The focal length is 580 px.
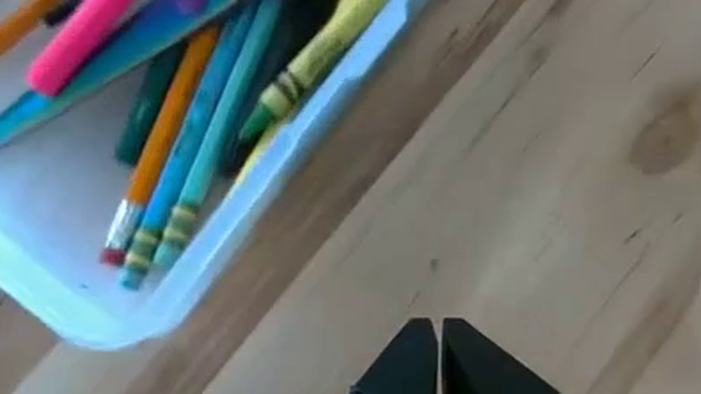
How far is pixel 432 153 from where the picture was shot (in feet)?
0.611

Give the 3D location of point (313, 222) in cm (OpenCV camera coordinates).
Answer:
(-1.1, 0.8, 18.2)

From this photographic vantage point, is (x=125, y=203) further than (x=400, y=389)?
Yes

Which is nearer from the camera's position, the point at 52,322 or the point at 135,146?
the point at 52,322

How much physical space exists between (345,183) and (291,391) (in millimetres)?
66

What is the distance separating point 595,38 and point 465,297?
10.1 cm

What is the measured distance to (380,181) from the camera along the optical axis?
0.604 feet

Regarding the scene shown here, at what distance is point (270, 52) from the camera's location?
0.629ft

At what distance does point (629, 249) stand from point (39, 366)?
182mm

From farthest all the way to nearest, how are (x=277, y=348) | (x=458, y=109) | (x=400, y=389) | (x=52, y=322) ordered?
1. (x=458, y=109)
2. (x=277, y=348)
3. (x=52, y=322)
4. (x=400, y=389)

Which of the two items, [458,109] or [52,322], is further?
[458,109]

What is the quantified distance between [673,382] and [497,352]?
105mm

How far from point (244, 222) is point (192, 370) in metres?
0.051

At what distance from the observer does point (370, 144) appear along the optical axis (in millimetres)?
189

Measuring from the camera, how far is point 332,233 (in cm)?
18.0

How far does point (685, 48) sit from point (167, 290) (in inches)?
7.21

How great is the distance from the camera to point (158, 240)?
17.4 cm

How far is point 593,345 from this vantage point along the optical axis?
162 mm

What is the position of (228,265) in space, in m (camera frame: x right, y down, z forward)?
(-0.037, 0.021, 0.178)

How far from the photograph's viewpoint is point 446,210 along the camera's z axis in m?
0.180

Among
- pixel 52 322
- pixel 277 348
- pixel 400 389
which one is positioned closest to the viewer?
pixel 400 389

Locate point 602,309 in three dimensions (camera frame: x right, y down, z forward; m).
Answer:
(0.076, 0.034, 0.166)

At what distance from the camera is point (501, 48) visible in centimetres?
19.7
